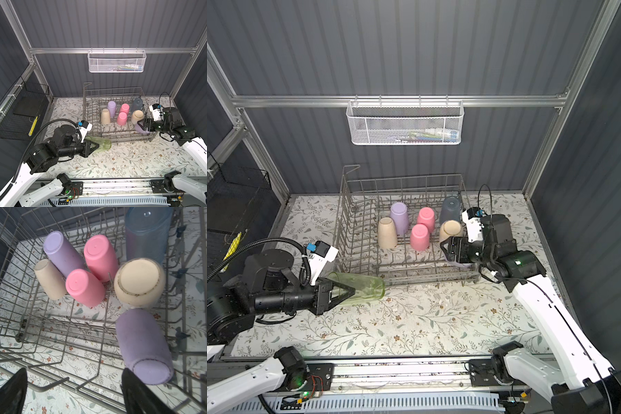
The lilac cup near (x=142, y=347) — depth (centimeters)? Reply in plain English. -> Its depth is about 17.9 cm.
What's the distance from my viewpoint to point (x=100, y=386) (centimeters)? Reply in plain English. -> 31.1 cm, roughly.
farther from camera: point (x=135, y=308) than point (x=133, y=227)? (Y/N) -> Y
